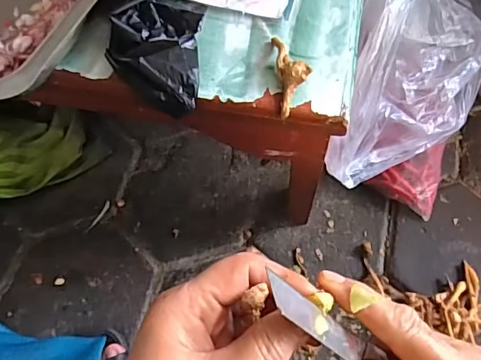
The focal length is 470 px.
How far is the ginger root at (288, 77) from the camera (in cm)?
39.7
